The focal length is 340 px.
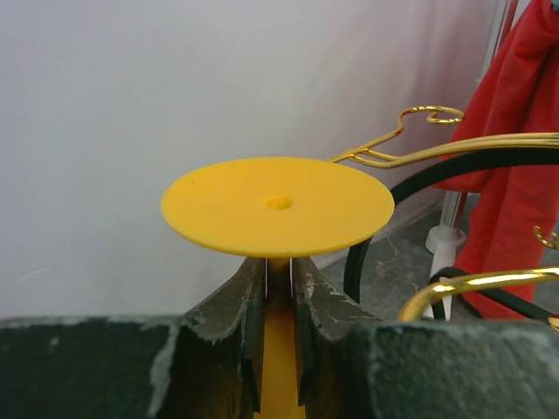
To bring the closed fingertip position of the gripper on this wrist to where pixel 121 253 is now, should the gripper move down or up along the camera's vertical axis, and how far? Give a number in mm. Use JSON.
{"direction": "down", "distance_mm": 25}

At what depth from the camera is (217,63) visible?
31.5 centimetres

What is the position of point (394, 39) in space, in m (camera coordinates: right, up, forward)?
(0.137, 0.212, 0.423)

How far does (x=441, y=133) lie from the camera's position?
56.2 cm

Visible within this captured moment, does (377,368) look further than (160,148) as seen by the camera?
No

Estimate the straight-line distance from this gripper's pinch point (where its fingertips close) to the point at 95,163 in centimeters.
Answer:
22.4

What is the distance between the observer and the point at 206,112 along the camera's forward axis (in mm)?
327

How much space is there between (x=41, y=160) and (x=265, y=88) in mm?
210

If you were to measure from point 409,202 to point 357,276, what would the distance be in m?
0.379

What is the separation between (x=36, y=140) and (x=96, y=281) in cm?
14.5

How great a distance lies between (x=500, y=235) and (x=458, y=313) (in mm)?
122

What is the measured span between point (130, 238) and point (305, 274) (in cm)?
28.0

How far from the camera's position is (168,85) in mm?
299

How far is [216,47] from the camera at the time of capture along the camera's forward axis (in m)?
0.308

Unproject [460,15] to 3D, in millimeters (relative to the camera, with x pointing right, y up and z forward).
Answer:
(252, 277, 482)

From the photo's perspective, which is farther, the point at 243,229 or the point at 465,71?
the point at 465,71

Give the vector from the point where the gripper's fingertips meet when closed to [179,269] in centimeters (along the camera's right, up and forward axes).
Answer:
(-11.6, -4.9, 23.3)

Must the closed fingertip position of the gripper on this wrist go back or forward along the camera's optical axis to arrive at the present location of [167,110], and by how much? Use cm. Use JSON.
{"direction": "forward", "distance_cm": 15.8}

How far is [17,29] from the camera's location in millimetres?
234

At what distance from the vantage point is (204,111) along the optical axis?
326 millimetres

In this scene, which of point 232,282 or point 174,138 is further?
point 174,138

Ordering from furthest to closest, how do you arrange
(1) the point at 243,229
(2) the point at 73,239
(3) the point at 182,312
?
1. (3) the point at 182,312
2. (2) the point at 73,239
3. (1) the point at 243,229

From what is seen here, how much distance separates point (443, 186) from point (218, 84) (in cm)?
30.0

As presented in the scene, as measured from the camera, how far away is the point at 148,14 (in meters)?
0.270

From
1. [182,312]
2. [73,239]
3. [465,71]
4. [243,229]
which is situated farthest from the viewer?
[465,71]

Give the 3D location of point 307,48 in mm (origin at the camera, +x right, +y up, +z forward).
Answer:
(23, 170, 359)

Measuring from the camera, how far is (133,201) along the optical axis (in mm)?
323
